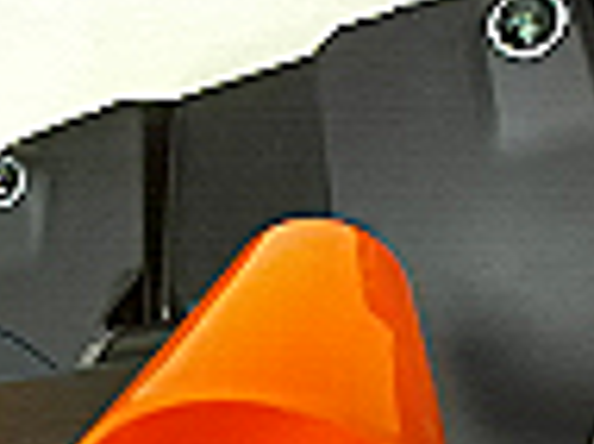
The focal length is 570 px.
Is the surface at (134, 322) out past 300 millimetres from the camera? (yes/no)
Yes.

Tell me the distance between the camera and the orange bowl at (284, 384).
86 millimetres.

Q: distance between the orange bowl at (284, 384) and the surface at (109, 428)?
29 millimetres.

